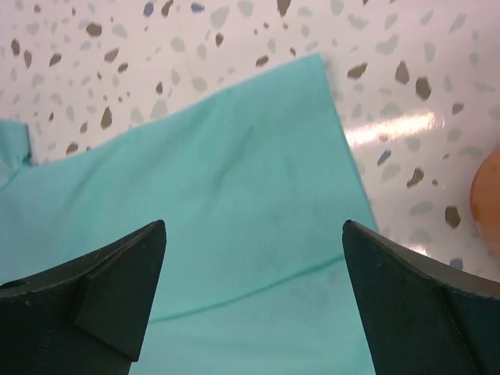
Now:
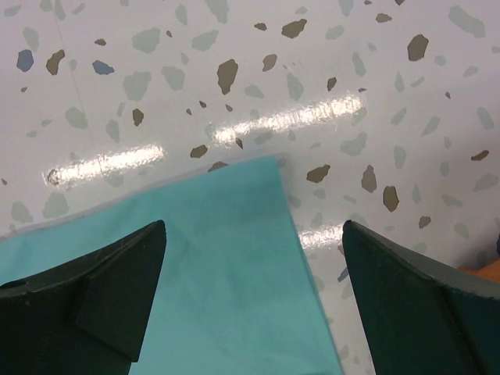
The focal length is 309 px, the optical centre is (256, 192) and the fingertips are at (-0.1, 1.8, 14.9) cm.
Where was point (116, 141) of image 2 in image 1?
[203, 59]
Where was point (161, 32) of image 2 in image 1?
out of view
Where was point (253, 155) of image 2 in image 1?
[303, 57]
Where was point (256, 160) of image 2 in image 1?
[305, 59]
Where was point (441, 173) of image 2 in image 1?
[470, 63]
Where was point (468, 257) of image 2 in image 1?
out of view
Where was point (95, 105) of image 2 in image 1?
[191, 34]
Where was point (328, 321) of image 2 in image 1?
[370, 203]
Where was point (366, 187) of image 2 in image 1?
[399, 80]
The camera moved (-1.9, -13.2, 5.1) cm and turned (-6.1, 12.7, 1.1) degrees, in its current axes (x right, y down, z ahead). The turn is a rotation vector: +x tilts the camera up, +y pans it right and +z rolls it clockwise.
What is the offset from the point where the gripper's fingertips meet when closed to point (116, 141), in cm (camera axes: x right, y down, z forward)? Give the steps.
Same point in image 1: (203, 59)
Lens distortion: small
Without the rotation = (203, 59) rotated by (6.1, -12.7, -1.1) degrees = (120, 9)
Disparity in y = 9 - 141 = -132 px
Pixels from centre = 9 - 192 = -183 px
Depth = (focal length · move down - pixels from centre · move ahead) / disparity = (309 · (-13.2) - (-183) · 5.1) / (-132) = (-4078.8 - (-933.3)) / (-132) = -3145.5 / (-132) = 23.8 cm
Right of the camera = (x - centre x) · depth / focal length = (116 - 256) · 23.8 / 309 = -10.8 cm
Down from the camera = (y - centre y) · depth / focal length = (141 - 192) · 23.8 / 309 = -3.9 cm
Offset = (right, down, depth) - fingertips = (-10.8, -3.9, 23.8) - (-0.1, 1.8, 14.9) = (-10.7, -5.7, 8.9) cm
If I closed now, would that point be between the fingertips? no
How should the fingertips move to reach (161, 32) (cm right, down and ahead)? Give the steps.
Same point in image 1: out of view, so can't triangulate
Estimated depth ≈ 22.0 cm
Right of the camera ≈ -6.9 cm
Down from the camera ≈ -11.6 cm
Offset = (right, down, depth) - fingertips = (-6.9, -11.6, 22.0) - (-0.1, 1.8, 14.9) = (-6.8, -13.4, 7.1) cm
If I closed now, would that point be between the fingertips? no
